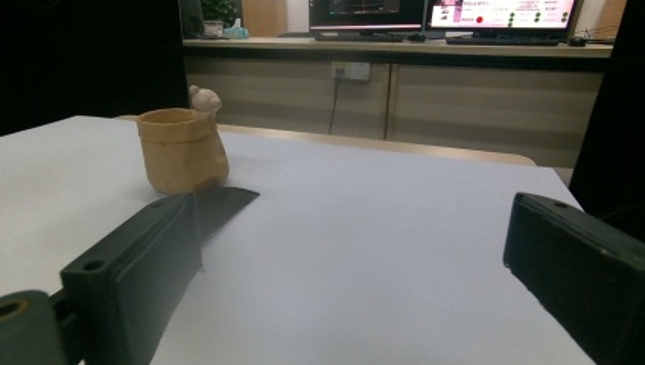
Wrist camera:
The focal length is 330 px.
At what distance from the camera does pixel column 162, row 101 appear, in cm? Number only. 141.2
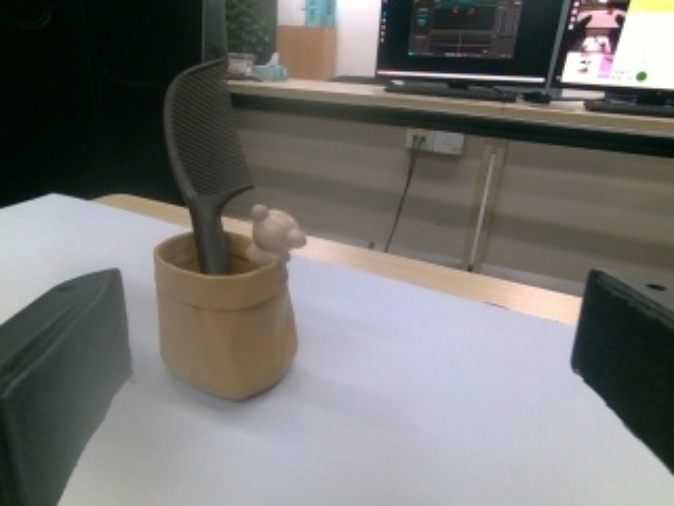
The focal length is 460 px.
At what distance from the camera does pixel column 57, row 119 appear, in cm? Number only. 123.6
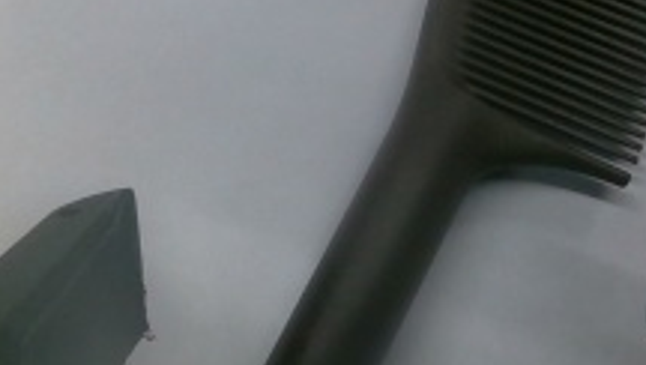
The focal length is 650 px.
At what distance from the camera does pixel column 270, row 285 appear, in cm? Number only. 13.4
